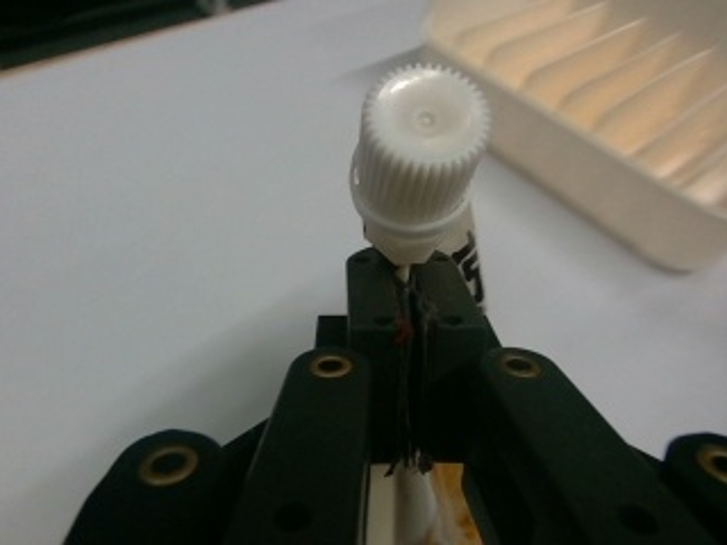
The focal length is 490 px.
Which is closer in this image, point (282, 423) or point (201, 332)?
point (282, 423)

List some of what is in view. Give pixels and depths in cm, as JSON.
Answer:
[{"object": "white ribbed cap", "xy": [421, 160], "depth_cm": 7.7}]

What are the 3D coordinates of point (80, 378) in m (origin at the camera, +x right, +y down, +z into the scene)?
(-0.119, 0.044, 0.203)

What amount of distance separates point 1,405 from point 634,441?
26.2cm

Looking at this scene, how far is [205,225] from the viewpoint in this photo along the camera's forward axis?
263mm

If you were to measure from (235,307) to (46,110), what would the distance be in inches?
8.04

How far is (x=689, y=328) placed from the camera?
0.252 m

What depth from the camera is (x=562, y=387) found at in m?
0.067

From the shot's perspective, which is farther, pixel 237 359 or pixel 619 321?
pixel 619 321

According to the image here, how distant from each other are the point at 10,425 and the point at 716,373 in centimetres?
31.0

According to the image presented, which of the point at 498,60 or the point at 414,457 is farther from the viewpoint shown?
the point at 498,60

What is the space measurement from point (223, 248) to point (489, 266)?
0.140 meters

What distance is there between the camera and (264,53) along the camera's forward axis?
14.92 inches

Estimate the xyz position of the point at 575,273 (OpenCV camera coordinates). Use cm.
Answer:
(11.4, 0.1, 26.8)

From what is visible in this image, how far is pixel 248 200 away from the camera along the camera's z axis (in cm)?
27.7

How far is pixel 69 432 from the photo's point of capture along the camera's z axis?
0.619 ft

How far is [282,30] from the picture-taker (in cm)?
40.4

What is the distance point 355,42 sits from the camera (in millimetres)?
404
